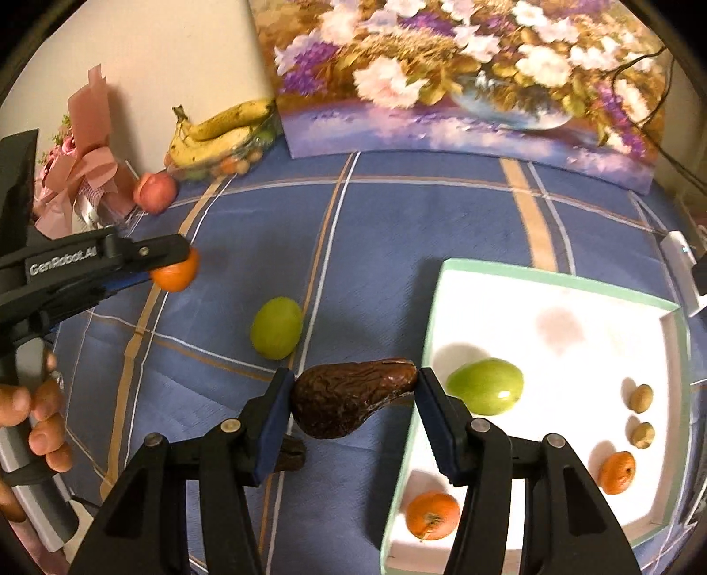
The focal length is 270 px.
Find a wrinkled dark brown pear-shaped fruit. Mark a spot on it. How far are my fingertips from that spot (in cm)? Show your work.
Where the fingertips would meet: pixel (354, 378), depth ~ 12.9 cm
Wrinkled dark brown pear-shaped fruit: pixel (332, 400), depth ~ 9.8 cm
Ahead = object depth - fingertip depth = 9.8 - 12.9 = -3.1 cm
Right of the fingertips ~ -0.9 cm
Down from the fingertips ~ 0.0 cm
Total distance = sqrt(ahead**2 + right**2 + down**2) = sqrt((-3.1)**2 + (-0.9)**2 + 0.0**2) = 3.2 cm
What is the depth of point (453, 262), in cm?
18.9
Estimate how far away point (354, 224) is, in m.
0.259
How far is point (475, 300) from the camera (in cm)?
20.0
